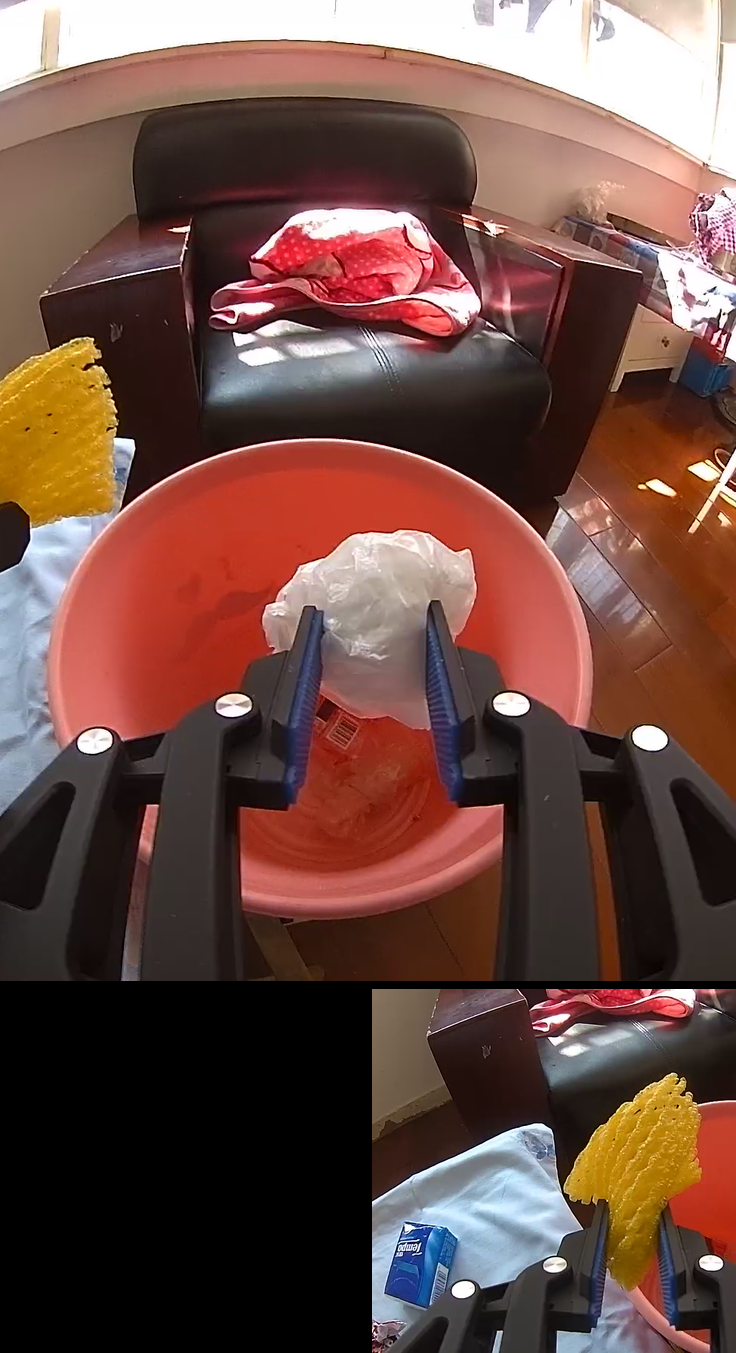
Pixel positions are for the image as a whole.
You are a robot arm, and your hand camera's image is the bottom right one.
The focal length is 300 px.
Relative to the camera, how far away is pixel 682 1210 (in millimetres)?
324

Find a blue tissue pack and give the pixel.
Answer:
(421, 1258)

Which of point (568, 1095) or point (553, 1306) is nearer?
point (553, 1306)

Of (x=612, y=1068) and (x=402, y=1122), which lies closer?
(x=612, y=1068)

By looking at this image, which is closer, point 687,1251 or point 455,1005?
point 687,1251

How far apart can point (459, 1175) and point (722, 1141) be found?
0.863 feet

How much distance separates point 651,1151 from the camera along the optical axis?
10.9 centimetres

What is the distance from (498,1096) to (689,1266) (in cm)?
52.1

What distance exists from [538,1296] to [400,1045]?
127.0cm

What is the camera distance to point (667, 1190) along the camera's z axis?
10.5cm

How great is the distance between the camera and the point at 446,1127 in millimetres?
1188

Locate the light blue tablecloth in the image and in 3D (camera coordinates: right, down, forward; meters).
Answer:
[478, 1190], at (-0.075, 0.020, 0.291)

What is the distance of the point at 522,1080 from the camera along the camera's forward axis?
542 millimetres

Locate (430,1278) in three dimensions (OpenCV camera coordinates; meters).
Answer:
(-0.104, 0.088, 0.222)

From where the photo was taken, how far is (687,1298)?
6.8 cm

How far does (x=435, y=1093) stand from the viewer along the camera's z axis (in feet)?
4.12

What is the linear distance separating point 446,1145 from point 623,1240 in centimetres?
111.4

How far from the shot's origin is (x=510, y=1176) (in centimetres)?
28.8

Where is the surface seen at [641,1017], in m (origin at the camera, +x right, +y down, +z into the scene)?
(0.211, -0.392, 0.678)

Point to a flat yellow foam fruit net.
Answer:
(636, 1162)
